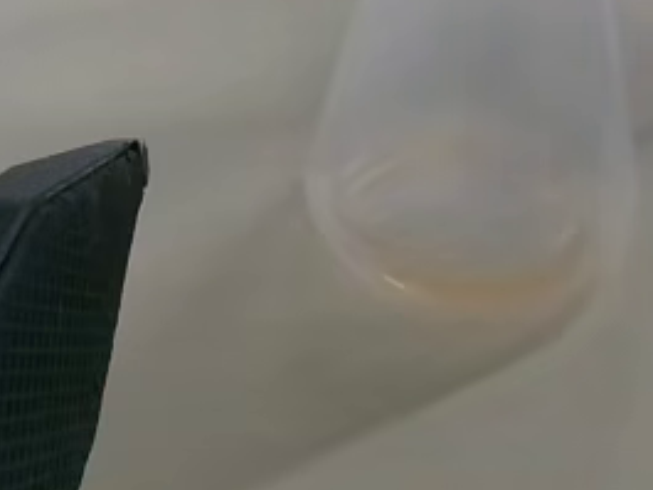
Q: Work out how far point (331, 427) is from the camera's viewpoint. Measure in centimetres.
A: Estimated at 19.3 centimetres.
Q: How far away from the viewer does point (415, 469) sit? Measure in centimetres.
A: About 18.5 centimetres.
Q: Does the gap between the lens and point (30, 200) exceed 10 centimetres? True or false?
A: False.
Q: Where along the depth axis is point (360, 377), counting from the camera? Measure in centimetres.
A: It's roughly 20.2 centimetres from the lens.
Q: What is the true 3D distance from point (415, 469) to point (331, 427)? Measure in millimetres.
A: Around 18 millimetres, point to point.
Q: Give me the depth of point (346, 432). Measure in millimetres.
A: About 192 millimetres from the camera.
